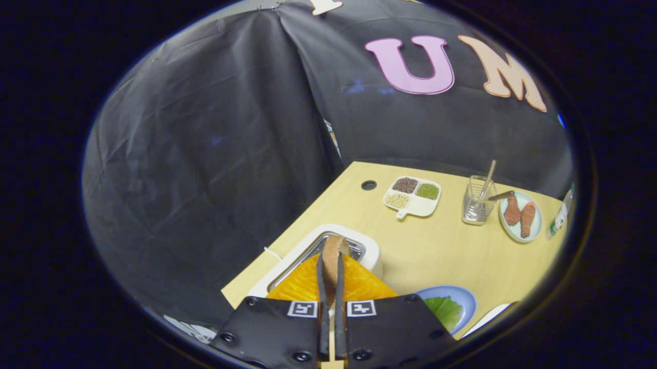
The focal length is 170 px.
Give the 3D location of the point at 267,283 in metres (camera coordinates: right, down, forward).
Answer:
(-0.093, 0.150, 0.192)

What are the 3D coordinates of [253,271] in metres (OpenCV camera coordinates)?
(-0.235, 0.274, 0.407)

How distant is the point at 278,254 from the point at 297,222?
14.1 centimetres

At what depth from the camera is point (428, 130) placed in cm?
52.5

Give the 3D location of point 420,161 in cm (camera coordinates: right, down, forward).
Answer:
(36.7, -14.4, 63.0)

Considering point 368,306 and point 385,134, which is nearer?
point 368,306

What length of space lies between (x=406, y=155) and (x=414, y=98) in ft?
0.907

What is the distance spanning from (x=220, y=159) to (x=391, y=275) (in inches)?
26.58

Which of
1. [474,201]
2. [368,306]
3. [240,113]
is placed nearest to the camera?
[368,306]

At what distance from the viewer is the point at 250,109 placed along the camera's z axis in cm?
52.8

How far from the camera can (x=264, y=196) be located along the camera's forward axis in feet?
2.224

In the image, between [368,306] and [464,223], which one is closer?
[368,306]

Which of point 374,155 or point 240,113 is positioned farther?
point 374,155

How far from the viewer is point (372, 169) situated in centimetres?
64.2

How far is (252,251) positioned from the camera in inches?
26.98

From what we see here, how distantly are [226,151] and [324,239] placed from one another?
53.3 cm

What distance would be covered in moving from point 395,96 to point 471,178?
0.428m

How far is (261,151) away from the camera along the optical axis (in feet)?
2.020

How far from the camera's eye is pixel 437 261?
0.955ft

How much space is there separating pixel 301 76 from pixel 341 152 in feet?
1.612

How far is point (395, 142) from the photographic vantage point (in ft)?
2.104

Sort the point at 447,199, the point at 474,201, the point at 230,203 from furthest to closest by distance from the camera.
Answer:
the point at 230,203
the point at 447,199
the point at 474,201

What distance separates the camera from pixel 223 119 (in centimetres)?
47.1
